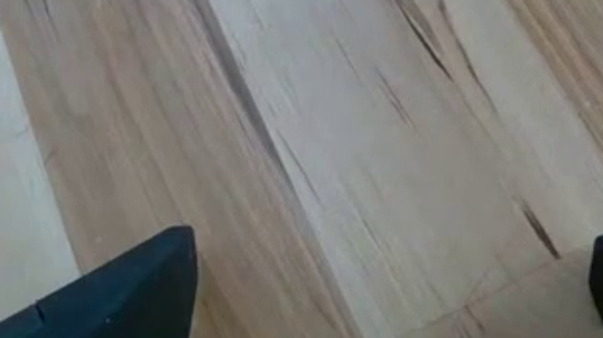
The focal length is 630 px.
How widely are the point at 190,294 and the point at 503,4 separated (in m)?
0.09

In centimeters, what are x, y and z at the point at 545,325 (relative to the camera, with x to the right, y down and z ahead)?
(4.4, 2.8, 11.0)

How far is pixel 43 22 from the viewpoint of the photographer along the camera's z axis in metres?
0.14

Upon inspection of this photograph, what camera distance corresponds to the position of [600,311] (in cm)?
10.4

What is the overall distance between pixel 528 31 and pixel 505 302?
0.180ft

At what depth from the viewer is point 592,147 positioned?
0.384ft

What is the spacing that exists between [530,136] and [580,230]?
0.02 meters

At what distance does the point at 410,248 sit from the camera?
118 millimetres

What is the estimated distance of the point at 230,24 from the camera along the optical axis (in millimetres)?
137

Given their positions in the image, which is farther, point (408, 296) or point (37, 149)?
point (37, 149)

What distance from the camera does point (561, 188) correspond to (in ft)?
0.38

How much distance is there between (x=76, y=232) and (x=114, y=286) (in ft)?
0.18

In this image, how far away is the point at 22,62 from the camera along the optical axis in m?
0.14

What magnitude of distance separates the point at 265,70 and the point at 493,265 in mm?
61

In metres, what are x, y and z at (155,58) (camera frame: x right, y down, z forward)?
(-0.031, -0.024, 0.137)

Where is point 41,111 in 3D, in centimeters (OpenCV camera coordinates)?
(-5.6, -1.3, 13.9)

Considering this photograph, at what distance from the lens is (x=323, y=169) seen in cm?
12.5

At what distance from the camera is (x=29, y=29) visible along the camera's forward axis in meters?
0.14

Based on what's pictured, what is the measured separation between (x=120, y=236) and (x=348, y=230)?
0.05 metres
